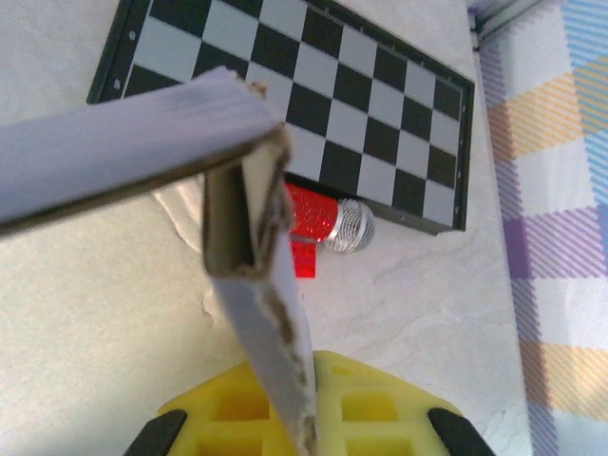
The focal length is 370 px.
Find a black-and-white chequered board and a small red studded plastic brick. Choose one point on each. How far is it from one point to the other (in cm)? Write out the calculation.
Black-and-white chequered board: pixel (313, 85), depth ≈ 32.8 cm
Small red studded plastic brick: pixel (304, 259), depth ≈ 32.1 cm
Difference in the image plane ≈ 15.3 cm
Depth difference = 32.8 - 32.1 = 0.7 cm
Total distance = sqrt(difference in the image plane^2 + depth difference^2) = sqrt(15.3^2 + 0.7^2) = 15.3 cm
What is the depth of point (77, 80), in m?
0.280
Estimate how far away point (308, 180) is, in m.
0.314
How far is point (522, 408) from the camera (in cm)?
45.7
